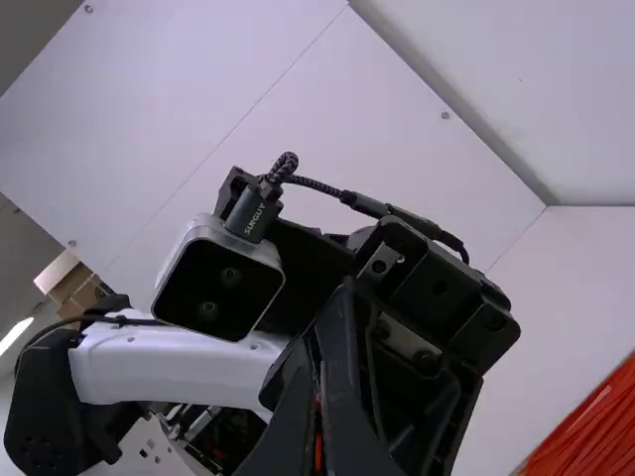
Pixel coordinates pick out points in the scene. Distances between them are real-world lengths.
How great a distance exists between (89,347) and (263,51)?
2.265ft

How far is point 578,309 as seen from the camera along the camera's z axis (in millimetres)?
555

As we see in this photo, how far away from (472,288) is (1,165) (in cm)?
96.7

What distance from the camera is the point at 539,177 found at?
82.9cm

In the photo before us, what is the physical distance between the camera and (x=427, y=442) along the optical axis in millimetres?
121

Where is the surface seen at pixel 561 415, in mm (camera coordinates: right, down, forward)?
(286, 204, 455)

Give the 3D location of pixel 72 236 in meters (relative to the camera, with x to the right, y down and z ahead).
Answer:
(-0.510, -0.013, 0.800)

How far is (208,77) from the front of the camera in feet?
2.574

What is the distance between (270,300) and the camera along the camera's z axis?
0.159 meters

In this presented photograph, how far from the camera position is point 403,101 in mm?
807

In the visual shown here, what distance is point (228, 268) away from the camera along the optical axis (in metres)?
0.149

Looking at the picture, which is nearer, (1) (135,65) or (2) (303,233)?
(2) (303,233)

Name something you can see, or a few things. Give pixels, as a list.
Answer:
- tie (317, 442)

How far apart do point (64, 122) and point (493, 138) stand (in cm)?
89.3

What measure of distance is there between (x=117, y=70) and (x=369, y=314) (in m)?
0.851

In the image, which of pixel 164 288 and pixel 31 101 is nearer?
pixel 164 288

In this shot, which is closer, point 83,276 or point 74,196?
point 74,196

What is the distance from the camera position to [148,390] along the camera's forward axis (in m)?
0.280
